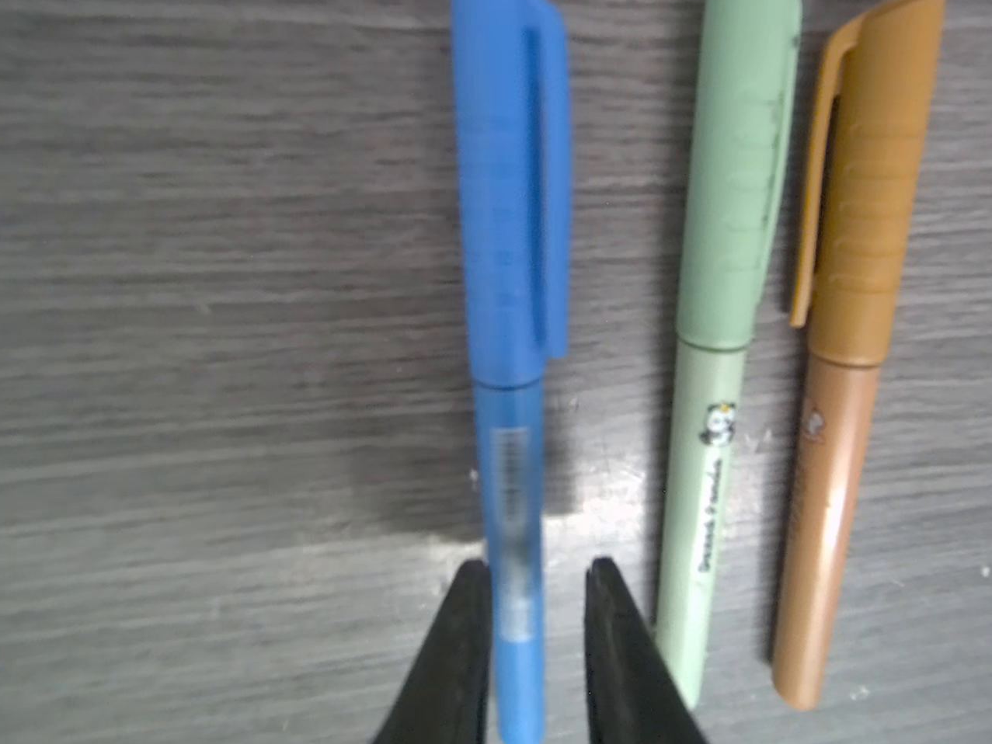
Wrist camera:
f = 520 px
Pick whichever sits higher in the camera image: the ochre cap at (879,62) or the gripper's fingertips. the ochre cap at (879,62)
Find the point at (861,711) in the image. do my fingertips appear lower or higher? higher
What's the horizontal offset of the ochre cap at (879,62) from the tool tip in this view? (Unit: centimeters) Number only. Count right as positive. 6
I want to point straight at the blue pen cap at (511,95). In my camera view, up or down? up
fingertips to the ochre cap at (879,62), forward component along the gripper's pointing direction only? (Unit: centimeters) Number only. 3
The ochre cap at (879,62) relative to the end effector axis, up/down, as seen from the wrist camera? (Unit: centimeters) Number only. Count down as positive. -8
